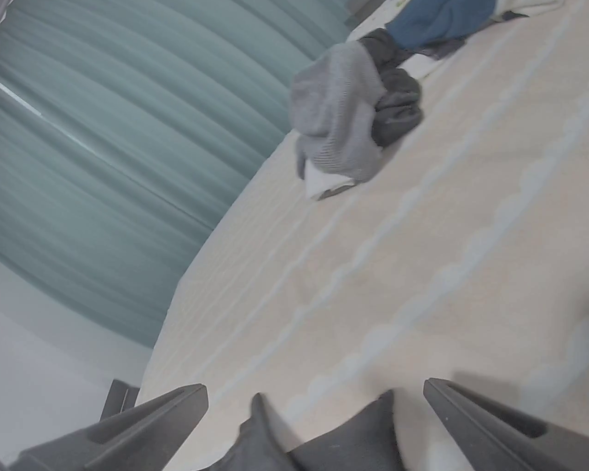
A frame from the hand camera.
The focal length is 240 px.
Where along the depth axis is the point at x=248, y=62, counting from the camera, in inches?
That's 47.0 inches.
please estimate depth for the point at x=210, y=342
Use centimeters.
Close to 37.5 centimeters.
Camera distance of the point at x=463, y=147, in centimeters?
16.6 centimeters.
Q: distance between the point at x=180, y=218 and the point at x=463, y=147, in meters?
approx 1.674 meters
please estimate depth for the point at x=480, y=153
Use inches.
The camera is 5.8 inches from the point at x=480, y=153.
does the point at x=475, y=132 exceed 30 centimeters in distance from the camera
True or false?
false
